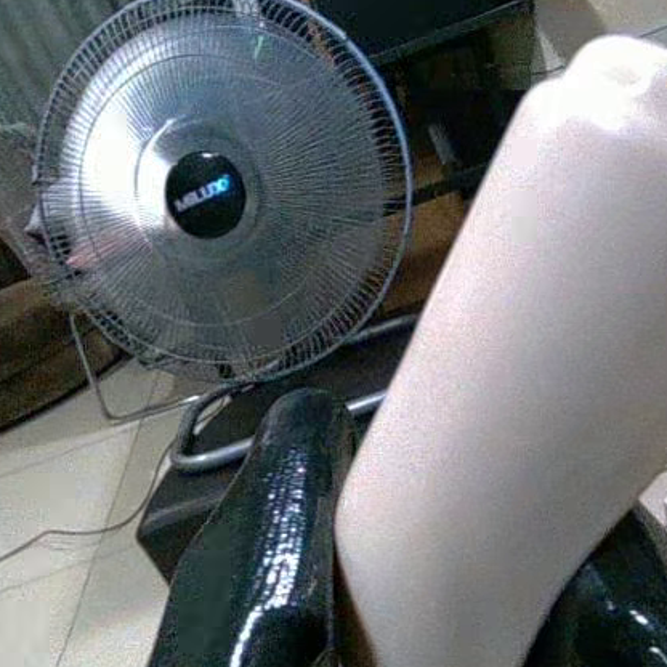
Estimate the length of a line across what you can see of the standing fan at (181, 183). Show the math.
Actual size ≈ 44.3 cm
Opposite edges: (36, 183), (409, 183)
Size in the image = 409 − 36 = 373 px
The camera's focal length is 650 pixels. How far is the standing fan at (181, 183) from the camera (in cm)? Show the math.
Depth = focal length × actual size / size in the image = 650 × 44.3 / 373 = 77.2 cm
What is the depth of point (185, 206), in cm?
73.4
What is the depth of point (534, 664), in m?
0.062
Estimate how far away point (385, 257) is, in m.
0.773
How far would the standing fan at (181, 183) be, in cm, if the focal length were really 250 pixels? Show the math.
Depth = focal length × actual size / size in the image = 250 × 44.3 / 373 = 29.7 cm
